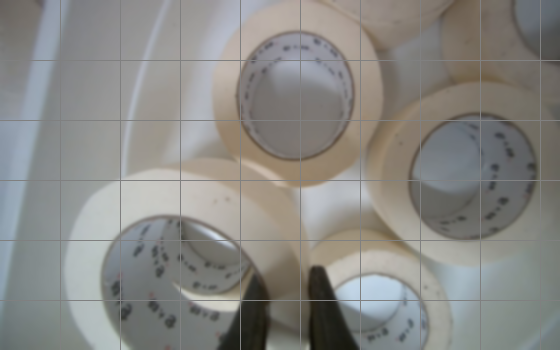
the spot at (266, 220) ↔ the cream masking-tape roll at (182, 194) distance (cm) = 3.6
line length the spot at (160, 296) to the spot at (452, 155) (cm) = 23.7
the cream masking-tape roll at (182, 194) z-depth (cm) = 7.9
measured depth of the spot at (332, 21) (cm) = 12.9
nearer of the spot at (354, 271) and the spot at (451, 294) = spot at (354, 271)
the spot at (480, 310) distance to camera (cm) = 17.8
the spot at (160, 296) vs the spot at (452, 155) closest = spot at (160, 296)
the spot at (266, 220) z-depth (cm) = 7.5
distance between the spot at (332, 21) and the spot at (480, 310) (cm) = 26.1
